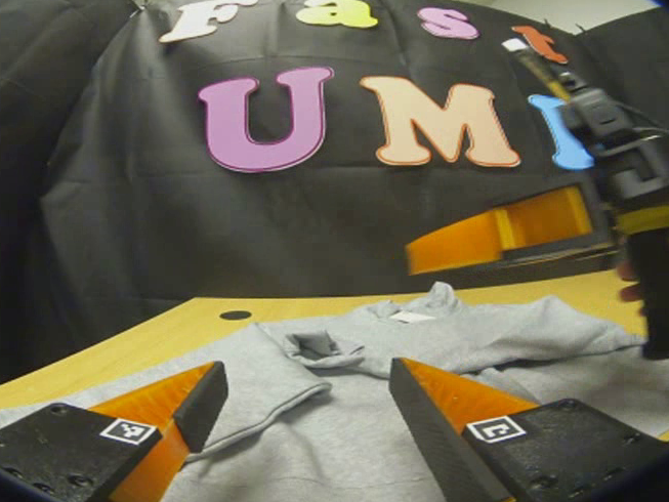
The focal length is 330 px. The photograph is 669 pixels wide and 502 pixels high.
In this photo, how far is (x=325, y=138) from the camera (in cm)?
60.8

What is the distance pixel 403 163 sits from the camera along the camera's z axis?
2.040 feet

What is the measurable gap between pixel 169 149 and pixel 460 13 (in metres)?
0.869

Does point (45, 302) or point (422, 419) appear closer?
point (422, 419)

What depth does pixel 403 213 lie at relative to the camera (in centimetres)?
65.0

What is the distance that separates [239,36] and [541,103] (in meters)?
0.766

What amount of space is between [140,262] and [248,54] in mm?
574

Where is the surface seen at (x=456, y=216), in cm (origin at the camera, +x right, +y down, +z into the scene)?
(25.8, -8.0, 65.3)

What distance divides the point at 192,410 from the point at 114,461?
0.048m

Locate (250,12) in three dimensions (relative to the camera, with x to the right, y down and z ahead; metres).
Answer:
(-0.191, -0.657, 0.574)

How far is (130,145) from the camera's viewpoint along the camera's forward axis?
1.926 feet

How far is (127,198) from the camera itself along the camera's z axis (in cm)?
60.3

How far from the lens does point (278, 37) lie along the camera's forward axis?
0.582m

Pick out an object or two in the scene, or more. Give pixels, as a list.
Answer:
- gray sweater (353,399)

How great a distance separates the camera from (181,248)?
0.629 m

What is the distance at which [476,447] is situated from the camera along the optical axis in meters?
0.067
